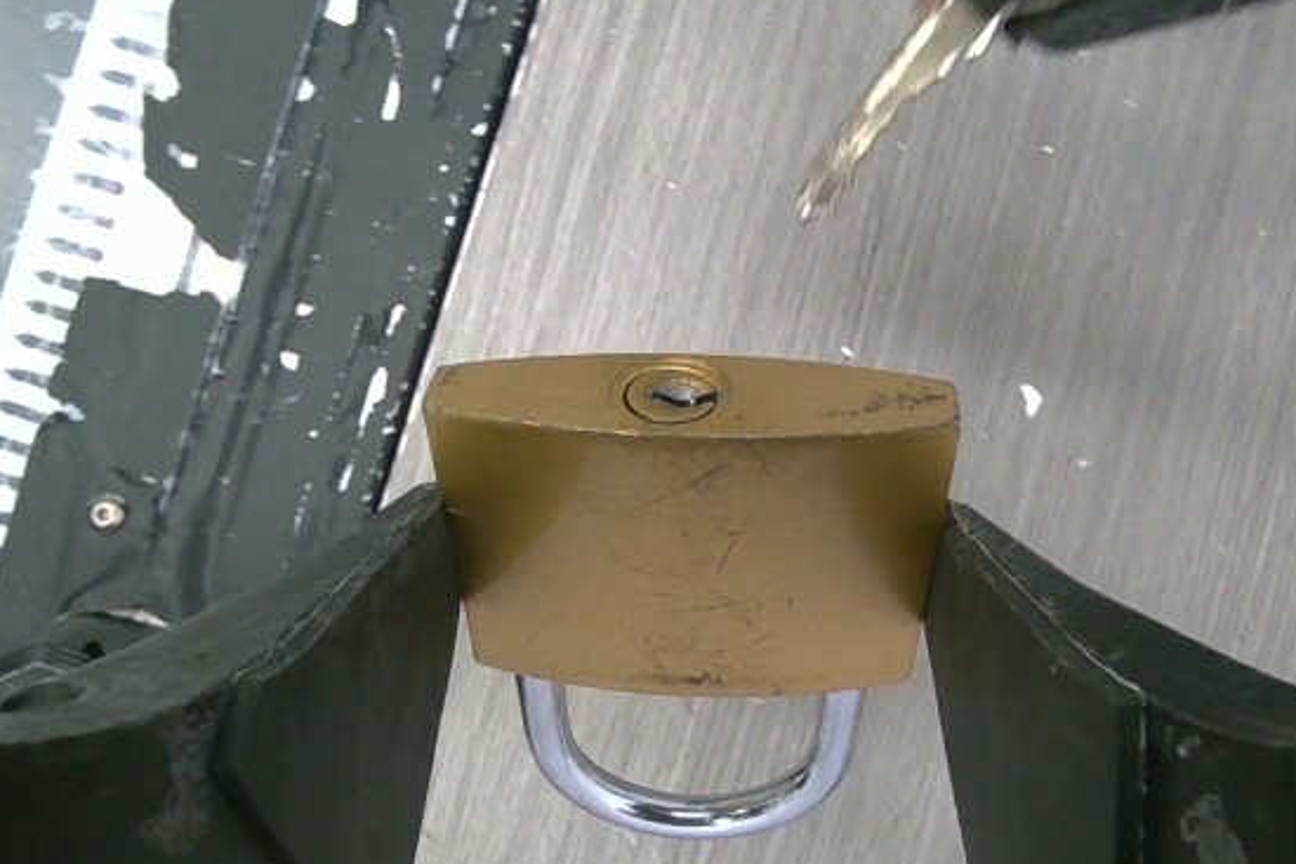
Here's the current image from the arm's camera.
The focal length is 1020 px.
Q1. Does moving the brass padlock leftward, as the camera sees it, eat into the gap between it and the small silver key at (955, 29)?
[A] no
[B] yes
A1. A

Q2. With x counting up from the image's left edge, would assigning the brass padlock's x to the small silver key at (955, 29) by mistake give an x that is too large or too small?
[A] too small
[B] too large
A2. A

